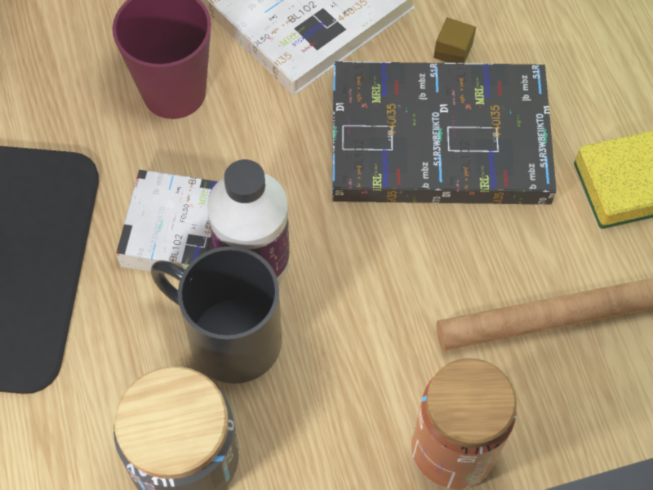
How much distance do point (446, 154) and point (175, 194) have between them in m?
0.23

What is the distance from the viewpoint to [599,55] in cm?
106.7

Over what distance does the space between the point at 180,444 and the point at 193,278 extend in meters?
0.14

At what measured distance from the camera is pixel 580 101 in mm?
1044

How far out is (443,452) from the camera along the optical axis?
2.653ft

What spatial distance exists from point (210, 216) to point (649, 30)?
476 mm

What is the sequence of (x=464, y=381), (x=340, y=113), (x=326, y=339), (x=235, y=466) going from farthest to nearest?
(x=340, y=113)
(x=326, y=339)
(x=235, y=466)
(x=464, y=381)

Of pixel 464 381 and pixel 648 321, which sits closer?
pixel 464 381

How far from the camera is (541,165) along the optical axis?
0.99 meters

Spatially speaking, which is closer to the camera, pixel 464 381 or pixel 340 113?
pixel 464 381

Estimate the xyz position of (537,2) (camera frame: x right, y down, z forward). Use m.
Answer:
(0.200, -0.230, 1.094)

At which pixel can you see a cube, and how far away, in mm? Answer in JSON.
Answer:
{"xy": [454, 42], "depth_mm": 1037}

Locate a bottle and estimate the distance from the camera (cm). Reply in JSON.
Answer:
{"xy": [250, 214], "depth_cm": 85.7}

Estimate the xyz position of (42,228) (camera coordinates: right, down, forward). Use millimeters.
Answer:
(-239, -14, 970)

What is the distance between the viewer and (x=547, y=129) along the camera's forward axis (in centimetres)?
100.3

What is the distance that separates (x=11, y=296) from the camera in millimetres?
942

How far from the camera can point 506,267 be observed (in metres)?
0.97

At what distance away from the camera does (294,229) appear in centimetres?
98.3

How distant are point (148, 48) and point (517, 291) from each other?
386mm
